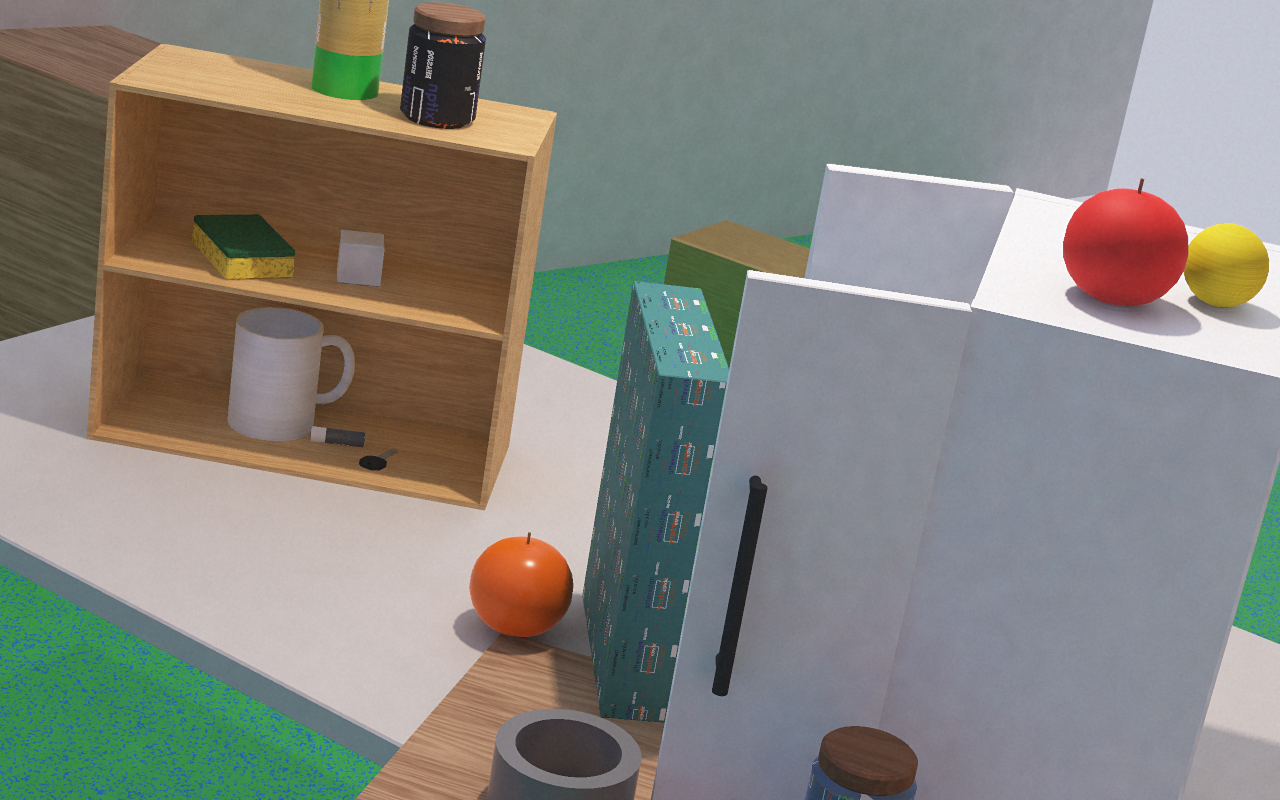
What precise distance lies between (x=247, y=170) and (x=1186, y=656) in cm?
101.9

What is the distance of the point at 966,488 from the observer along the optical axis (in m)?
1.459

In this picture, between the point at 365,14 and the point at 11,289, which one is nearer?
the point at 365,14

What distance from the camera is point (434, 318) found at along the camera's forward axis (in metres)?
1.946

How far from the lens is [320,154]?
80.55 inches

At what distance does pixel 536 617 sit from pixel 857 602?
345mm

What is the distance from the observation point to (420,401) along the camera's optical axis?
212.8cm

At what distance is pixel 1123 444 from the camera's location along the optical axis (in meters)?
1.422

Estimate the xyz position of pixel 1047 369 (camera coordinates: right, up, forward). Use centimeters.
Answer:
(26.2, 2.0, 141.8)

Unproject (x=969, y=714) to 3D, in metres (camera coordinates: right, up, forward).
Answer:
(0.227, -0.216, 1.514)

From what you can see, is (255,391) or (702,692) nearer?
(702,692)

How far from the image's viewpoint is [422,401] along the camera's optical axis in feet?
6.982

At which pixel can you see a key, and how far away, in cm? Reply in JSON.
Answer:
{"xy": [376, 460], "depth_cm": 203.9}

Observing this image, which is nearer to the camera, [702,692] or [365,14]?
[702,692]

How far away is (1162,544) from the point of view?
4.717 ft

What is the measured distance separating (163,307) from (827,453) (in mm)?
893

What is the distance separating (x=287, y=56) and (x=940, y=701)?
3.356 m

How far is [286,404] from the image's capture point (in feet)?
6.698
